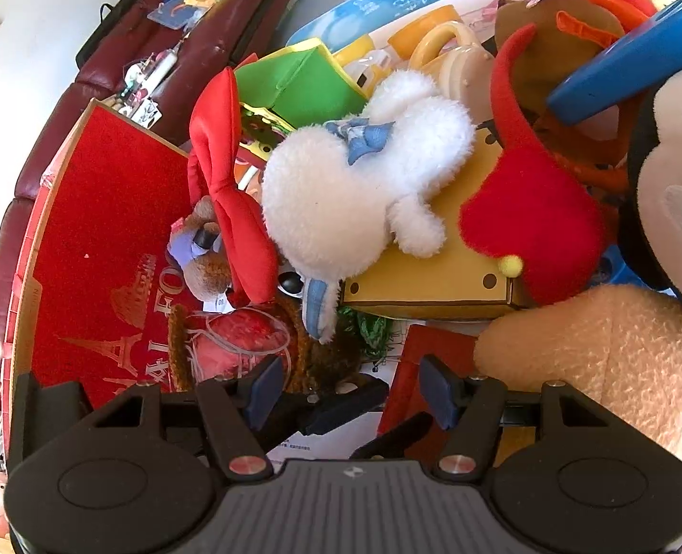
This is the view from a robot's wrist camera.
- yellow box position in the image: x=439, y=272
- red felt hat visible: Yes.
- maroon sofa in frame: Yes.
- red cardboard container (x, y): x=104, y=252
